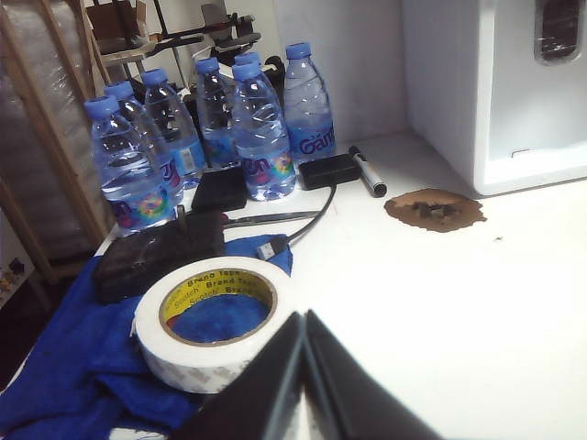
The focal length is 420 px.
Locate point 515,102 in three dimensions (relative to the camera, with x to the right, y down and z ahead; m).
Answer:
(0.220, -0.122, 0.429)

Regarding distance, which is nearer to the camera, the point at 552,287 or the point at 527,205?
the point at 552,287

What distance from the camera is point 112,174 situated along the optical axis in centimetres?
46.1

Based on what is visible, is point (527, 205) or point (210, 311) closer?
point (210, 311)

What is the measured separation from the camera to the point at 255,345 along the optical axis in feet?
0.869

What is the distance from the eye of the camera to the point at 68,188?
5.762 ft

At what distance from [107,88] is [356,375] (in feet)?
1.761

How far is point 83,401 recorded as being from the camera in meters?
0.290

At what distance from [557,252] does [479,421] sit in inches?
7.00

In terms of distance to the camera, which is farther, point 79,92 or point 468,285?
point 79,92

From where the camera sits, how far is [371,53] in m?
0.601

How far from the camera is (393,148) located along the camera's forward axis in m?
0.607

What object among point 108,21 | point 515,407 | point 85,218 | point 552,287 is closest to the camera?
point 515,407

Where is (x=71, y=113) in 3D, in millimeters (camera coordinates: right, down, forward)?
(-1006, -473, 1830)

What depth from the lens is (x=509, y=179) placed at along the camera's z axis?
43.2 centimetres

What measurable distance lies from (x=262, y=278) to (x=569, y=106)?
1.208 ft

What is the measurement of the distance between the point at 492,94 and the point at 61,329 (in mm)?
459

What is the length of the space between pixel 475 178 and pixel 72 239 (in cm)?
190.7

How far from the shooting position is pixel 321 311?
0.343 m

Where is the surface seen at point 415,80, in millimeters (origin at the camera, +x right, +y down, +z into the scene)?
(156, -193, 570)

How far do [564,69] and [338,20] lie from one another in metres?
0.296

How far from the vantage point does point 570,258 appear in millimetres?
342

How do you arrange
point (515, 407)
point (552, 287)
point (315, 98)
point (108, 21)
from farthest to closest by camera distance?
point (108, 21) → point (315, 98) → point (552, 287) → point (515, 407)
